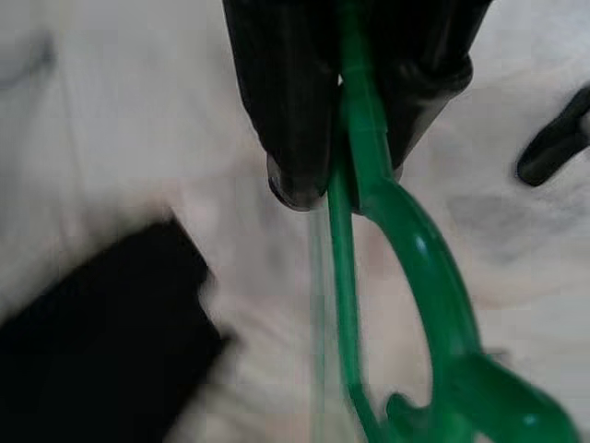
At what distance from the camera does the point at column 553, row 77 appear, in centimetres?
56.1 cm
Is the point at column 18, row 113 located more distant from the camera compared to the point at column 536, row 191? Return a boolean.
true
What's the distance to the point at column 523, row 183 from the camera position, in centimetres?
61.3 cm
camera to the point at column 54, row 224 longer than camera to the point at column 567, row 155? Return a boolean.
true
How far away does the point at column 50, row 211 sit from the point where this was shot, in centimetres?
78.3 cm
The point at column 536, row 191 is how far from the point at column 553, row 77, in centimetres?
17.7 cm
